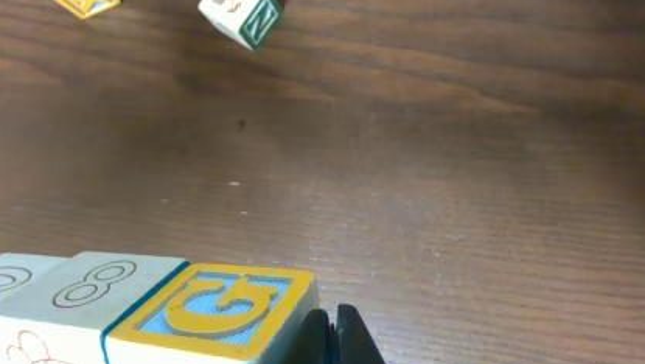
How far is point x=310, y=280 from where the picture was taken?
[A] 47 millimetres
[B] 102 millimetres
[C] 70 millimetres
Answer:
B
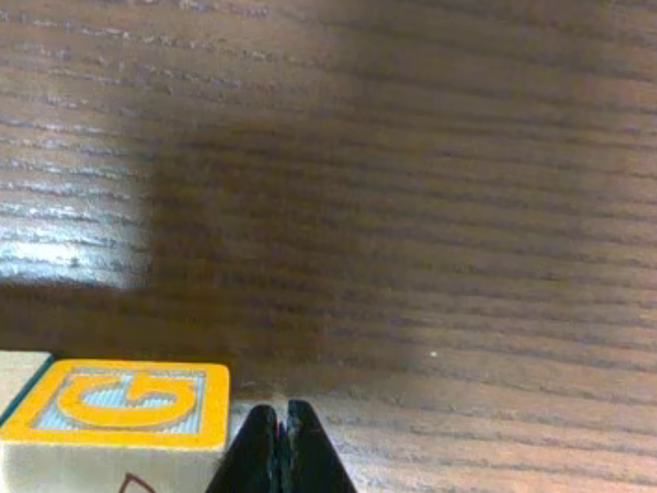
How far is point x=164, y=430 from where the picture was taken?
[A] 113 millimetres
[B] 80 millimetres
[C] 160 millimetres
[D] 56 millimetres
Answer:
B
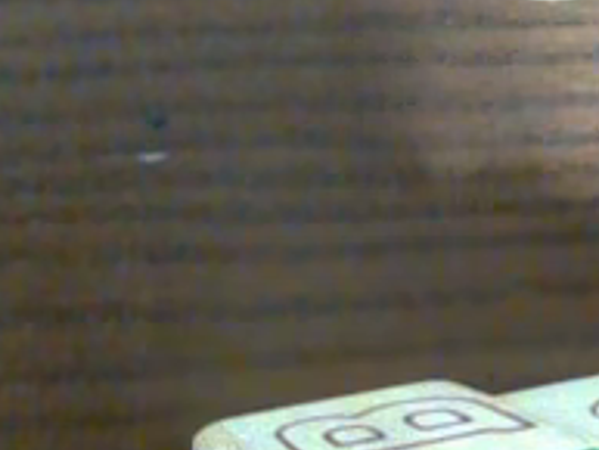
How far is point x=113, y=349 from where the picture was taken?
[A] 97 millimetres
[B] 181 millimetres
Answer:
A
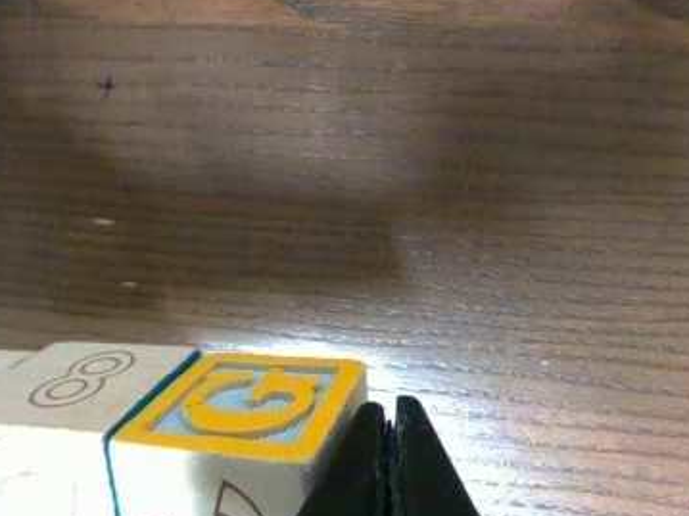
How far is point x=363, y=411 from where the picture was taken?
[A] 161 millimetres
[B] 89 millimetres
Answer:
B
